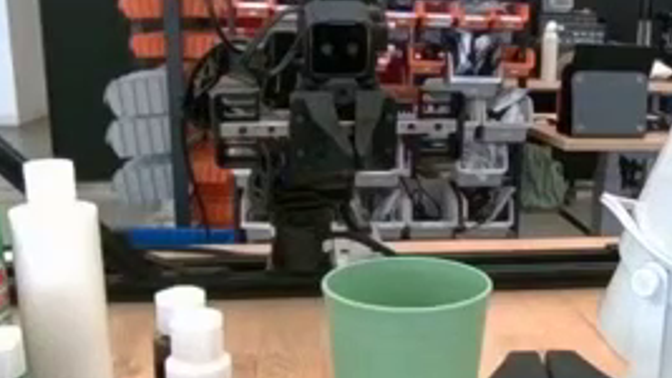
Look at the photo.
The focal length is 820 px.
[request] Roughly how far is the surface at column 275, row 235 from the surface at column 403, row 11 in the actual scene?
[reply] I'd say 1.572 m.
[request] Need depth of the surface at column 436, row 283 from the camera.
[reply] About 0.445 m.
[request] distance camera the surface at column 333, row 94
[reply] That's 0.600 m.
